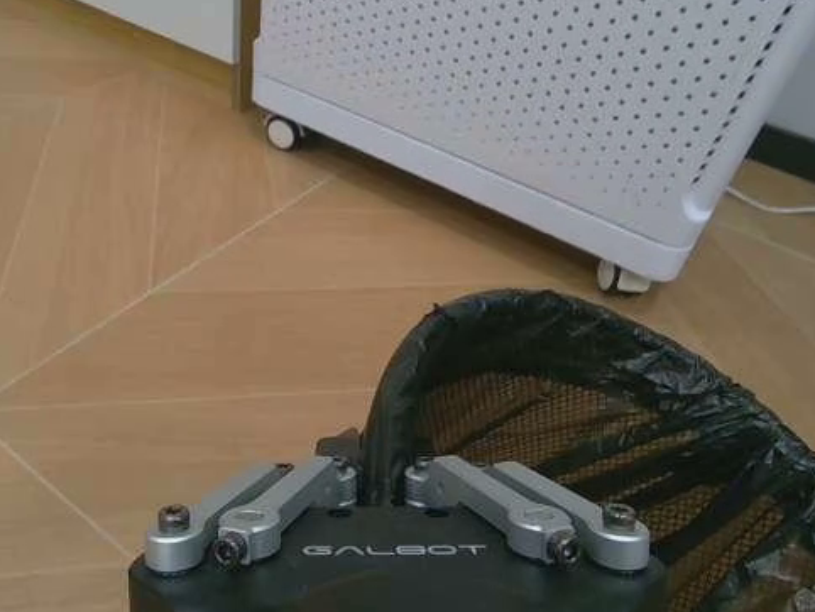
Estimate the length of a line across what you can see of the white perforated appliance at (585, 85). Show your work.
Real size ~ 57.7 cm
Opposite edges: (254, 85), (780, 85)
Size in pixels = 780 - 254 = 526 px
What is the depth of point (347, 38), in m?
0.75
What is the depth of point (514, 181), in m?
0.72
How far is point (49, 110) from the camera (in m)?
0.92
